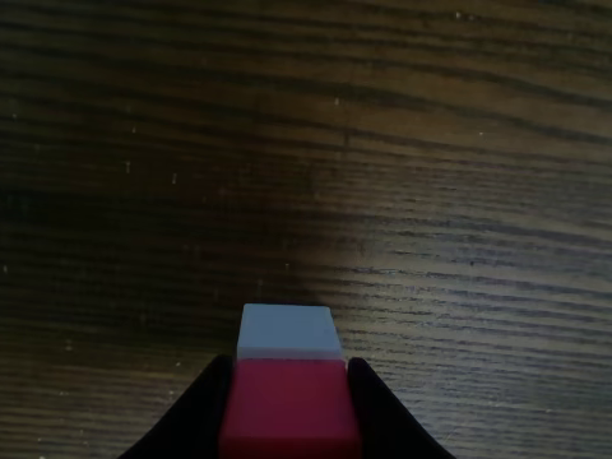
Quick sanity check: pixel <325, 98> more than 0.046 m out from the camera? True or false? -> true
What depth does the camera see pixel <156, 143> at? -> That's 0.112 m.
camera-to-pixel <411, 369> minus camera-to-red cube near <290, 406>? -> Depth difference is 0.056 m.
